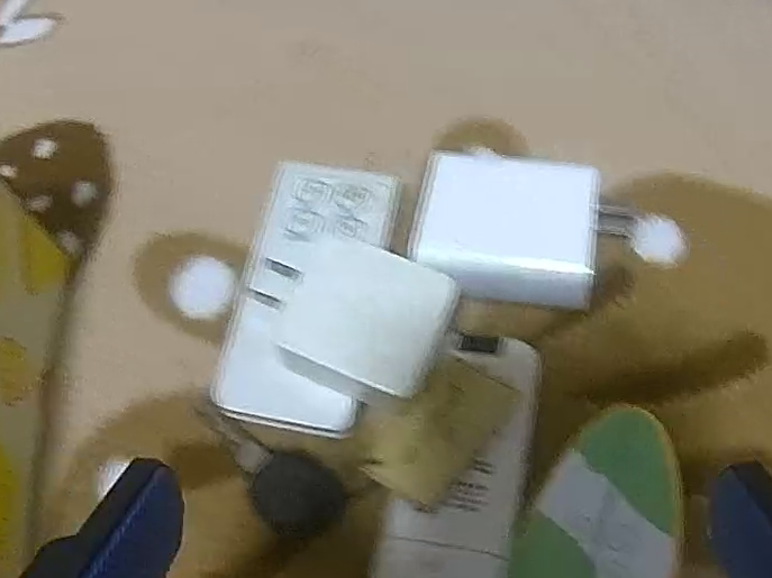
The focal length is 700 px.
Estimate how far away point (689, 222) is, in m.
0.261
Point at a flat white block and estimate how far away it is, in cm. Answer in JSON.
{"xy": [281, 395], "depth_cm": 22.8}
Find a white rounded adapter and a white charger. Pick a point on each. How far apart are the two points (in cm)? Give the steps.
White rounded adapter: at (365, 333), depth ≈ 21.7 cm
White charger: at (506, 232), depth ≈ 23.9 cm
Gap in the image plane ≈ 5.7 cm
Depth gap = 23.9 − 21.7 = 2.2 cm
Distance = √(gap in the image plane² + depth gap²) = √(5.7² + 2.2²) = 6.1 cm
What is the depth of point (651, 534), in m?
0.196
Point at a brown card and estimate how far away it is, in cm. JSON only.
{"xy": [438, 429], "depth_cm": 21.6}
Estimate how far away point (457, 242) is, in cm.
23.8
